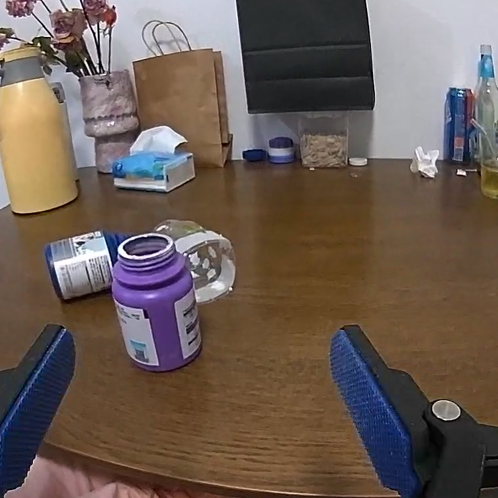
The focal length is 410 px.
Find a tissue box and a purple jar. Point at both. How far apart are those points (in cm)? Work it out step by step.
Tissue box: at (144, 171), depth ≈ 75.1 cm
Purple jar: at (155, 302), depth ≈ 28.1 cm
Gap across the image ≈ 16.3 cm
Depth gap = 75.1 − 28.1 = 47.0 cm
Total distance = √(gap across the image² + depth gap²) = √(16.3² + 47.0²) = 49.7 cm
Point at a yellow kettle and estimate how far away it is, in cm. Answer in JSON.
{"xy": [30, 126], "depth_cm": 67.1}
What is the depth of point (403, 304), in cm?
34.6
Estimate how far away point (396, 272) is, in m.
0.40
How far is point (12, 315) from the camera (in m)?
0.40
